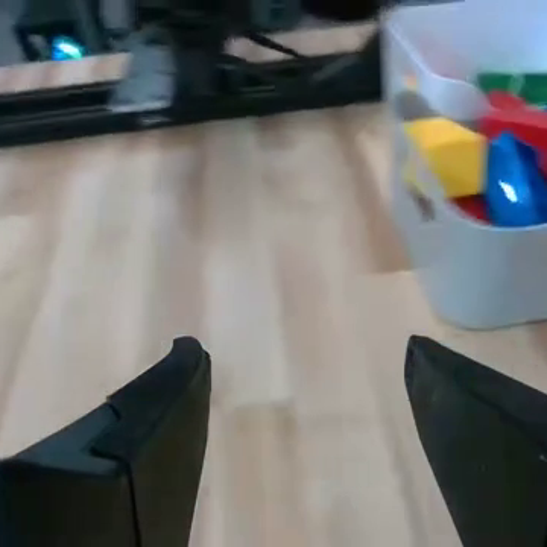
Input: In this image, how far are the gripper's fingertips from the yellow block at (x=452, y=146)? Tell me briefly.
Output: Something like 0.19 m.
